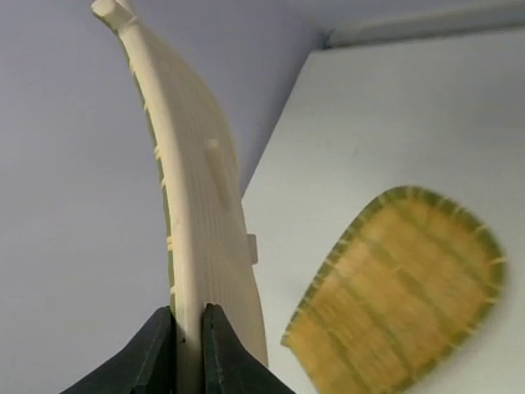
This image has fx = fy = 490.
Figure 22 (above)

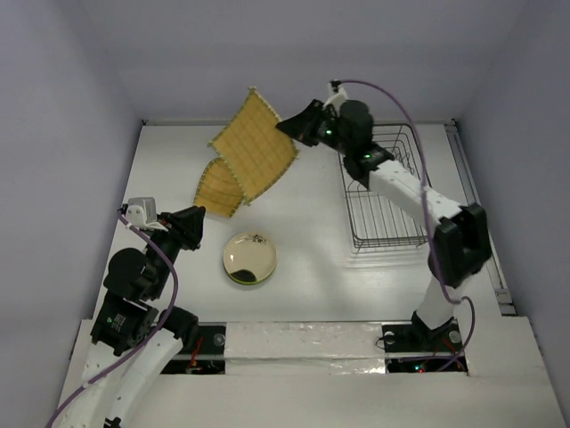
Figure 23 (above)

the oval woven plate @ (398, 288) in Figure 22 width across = 20 cm
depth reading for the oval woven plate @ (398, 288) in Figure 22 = 44 cm
